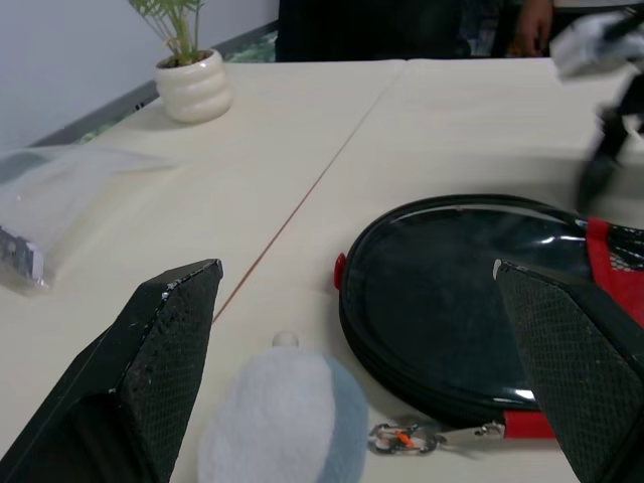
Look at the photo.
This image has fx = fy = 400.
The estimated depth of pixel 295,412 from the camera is 16.2 cm.
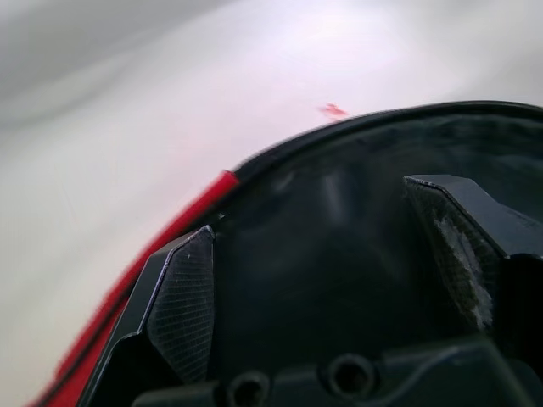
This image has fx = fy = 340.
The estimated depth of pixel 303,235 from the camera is 9.7 cm.
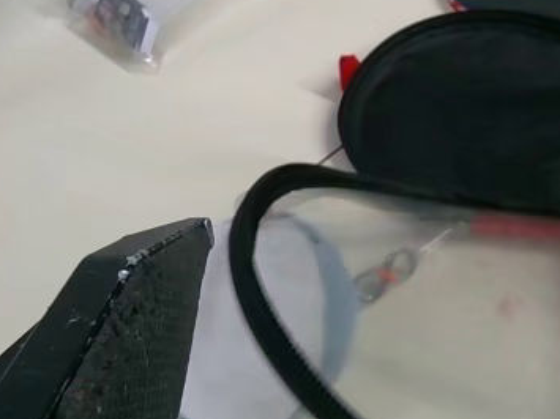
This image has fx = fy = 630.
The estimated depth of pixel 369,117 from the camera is 35.6 cm.
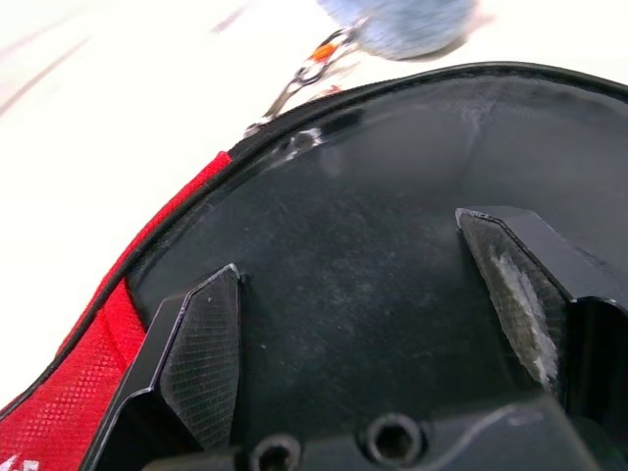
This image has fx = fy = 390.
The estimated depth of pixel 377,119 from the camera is 12.0 cm.
